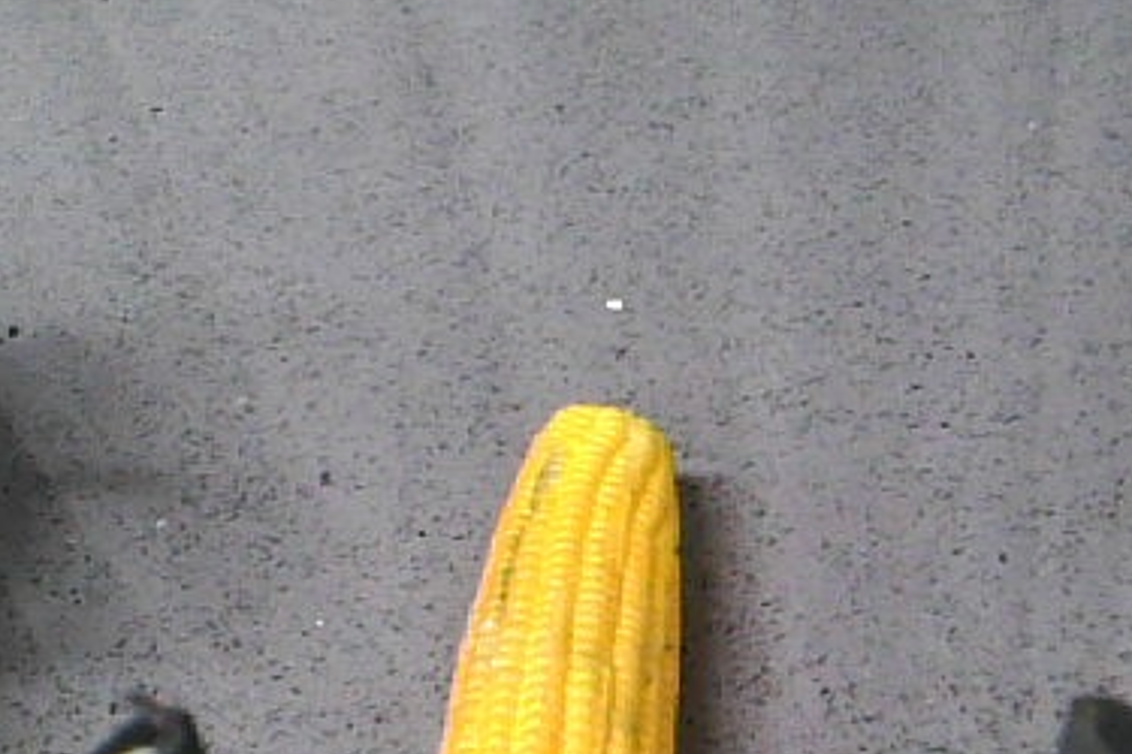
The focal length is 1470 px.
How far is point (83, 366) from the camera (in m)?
0.488
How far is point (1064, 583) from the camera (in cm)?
37.2
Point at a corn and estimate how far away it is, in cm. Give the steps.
Pixel: (559, 722)
Edge pixels: (448, 708), (676, 734)
Span in the image = sqrt((676 - 448)^2 + (734 - 708)^2) = 229 px
Real span: about 4.9 cm
Depth = focal length * real span / span in the image = 1470 * 4.9 / 229 = 31.5 cm
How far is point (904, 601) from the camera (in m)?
0.374
